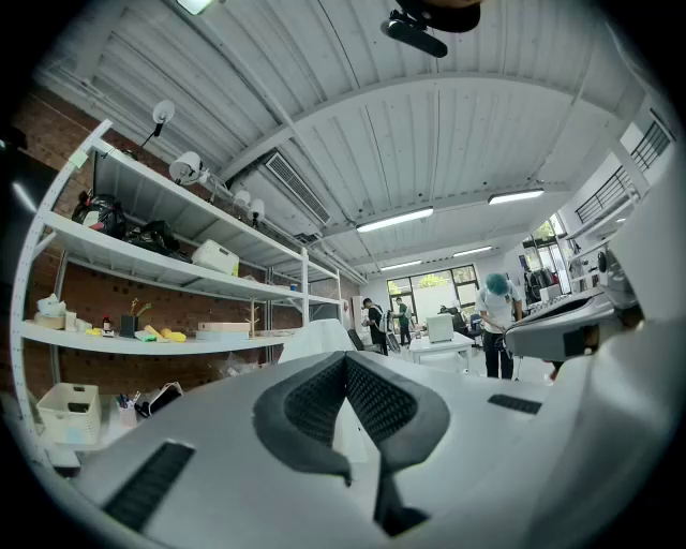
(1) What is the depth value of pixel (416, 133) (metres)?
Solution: Approximately 1.309 m.
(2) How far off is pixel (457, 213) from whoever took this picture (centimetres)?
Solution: It's roughly 272.1 cm from the lens.
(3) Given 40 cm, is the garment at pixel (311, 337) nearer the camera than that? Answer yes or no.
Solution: No
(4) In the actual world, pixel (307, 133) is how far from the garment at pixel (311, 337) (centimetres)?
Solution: Around 179.5 cm, point to point.
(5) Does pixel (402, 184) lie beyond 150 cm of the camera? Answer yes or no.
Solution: Yes
